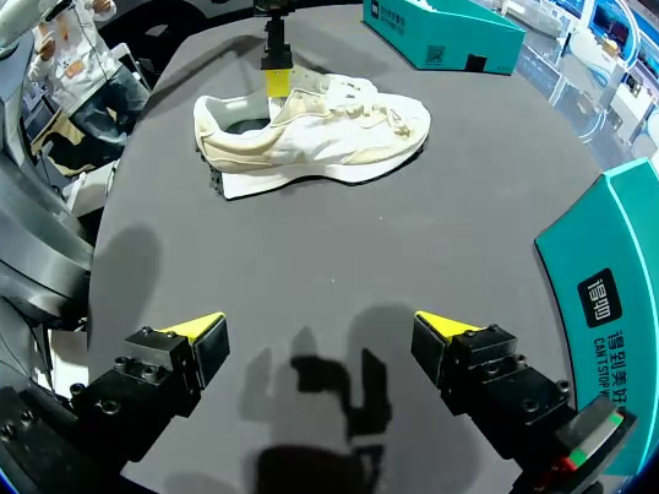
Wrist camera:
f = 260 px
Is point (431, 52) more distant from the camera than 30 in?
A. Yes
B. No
B
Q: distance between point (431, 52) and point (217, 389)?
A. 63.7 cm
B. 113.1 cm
A
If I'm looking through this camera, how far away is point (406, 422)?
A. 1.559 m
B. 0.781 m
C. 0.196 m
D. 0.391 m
C
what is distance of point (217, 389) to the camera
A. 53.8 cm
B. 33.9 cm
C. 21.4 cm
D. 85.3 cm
C
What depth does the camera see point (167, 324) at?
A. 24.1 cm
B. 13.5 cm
A
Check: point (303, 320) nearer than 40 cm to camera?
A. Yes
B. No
A
